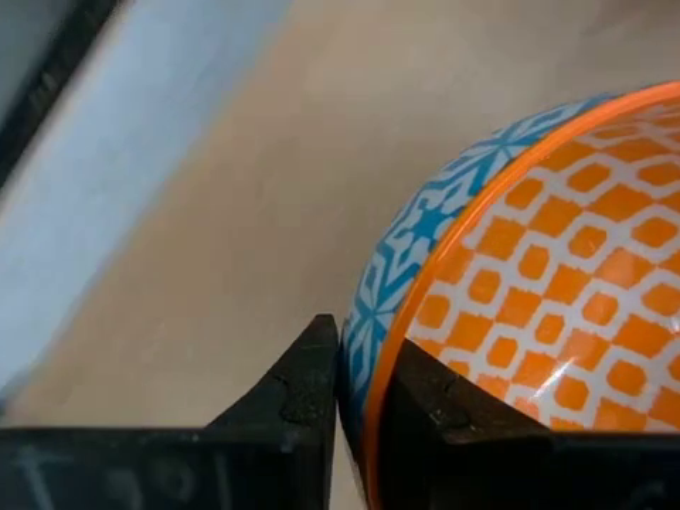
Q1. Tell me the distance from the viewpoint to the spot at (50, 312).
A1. 23.7 cm

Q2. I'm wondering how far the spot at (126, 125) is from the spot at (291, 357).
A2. 19.7 cm

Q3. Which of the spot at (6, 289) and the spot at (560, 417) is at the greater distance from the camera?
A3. The spot at (6, 289)

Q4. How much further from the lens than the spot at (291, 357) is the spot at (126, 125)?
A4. 14.6 cm

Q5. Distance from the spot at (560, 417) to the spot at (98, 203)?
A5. 22.7 cm

